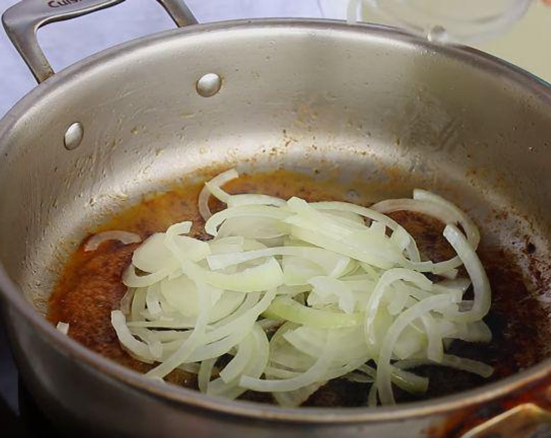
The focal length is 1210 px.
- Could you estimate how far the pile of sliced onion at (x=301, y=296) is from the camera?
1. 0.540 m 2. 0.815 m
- 1
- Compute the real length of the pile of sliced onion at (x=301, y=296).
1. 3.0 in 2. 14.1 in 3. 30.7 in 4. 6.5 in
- 4
